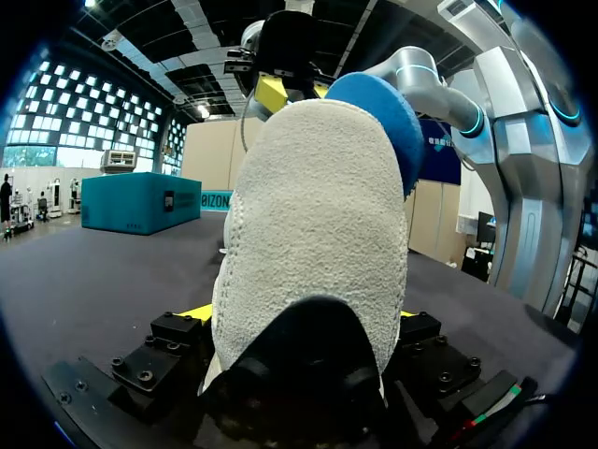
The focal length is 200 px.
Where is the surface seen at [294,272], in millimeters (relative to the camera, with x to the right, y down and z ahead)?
(-1, 12, 53)

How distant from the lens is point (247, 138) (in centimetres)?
225.2

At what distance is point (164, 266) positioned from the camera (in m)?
0.217

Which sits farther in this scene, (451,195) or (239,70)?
(451,195)

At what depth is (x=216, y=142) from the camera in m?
2.282

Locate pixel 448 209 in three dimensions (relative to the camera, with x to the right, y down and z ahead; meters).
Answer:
(2.086, -0.277, 2.151)

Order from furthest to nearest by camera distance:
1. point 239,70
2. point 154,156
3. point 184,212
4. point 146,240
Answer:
point 154,156 → point 184,212 → point 146,240 → point 239,70

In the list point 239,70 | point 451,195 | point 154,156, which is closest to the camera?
point 239,70

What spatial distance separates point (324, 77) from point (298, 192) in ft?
0.749

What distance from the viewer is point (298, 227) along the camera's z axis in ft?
0.180

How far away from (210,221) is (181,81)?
254.68 inches

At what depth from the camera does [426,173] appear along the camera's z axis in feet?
5.075

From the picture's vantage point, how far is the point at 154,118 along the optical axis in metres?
4.679

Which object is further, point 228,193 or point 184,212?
point 228,193

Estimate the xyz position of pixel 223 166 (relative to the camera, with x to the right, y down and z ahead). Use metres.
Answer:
(-0.949, -0.798, 2.330)

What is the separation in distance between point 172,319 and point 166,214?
47.0cm

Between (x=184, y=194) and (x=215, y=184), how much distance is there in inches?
79.80

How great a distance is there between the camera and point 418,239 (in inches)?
88.84

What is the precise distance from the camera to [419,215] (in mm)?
2204

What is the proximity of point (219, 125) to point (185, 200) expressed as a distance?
225.2cm

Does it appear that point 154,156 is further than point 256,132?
Yes

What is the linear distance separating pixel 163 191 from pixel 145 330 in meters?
0.407

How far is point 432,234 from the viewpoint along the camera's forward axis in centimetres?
222.3
